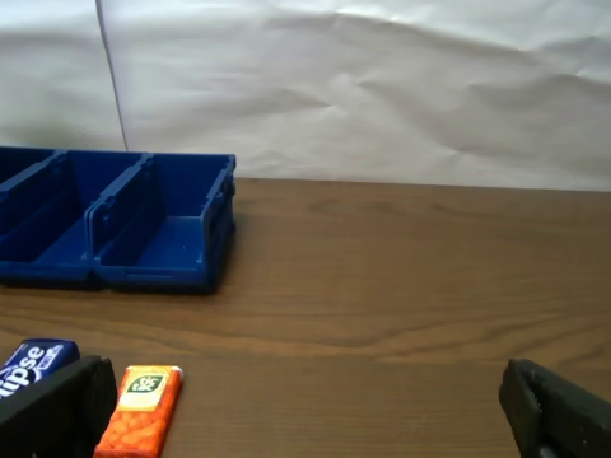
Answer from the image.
- How far off is the blue pack at x=41, y=355 from the hand's fingertips?
A. 0.623m
B. 0.263m
C. 0.961m
D. 0.405m
- B. 0.263m
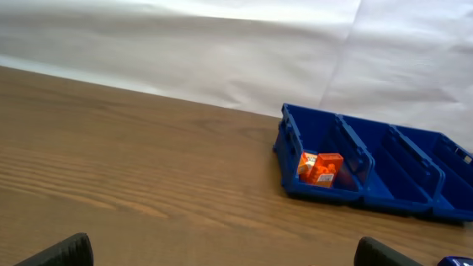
- How far off is the blue tray at x=410, y=173 from the hand's fingertips?
A. 0.749m
B. 0.242m
C. 0.426m
D. 1.319m
- C. 0.426m
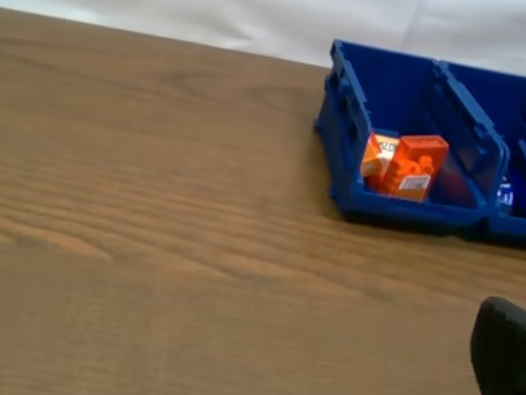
- How far off is the orange box at x=412, y=171 from the hand's fingertips?
A. 0.320m
B. 0.181m
- A. 0.320m
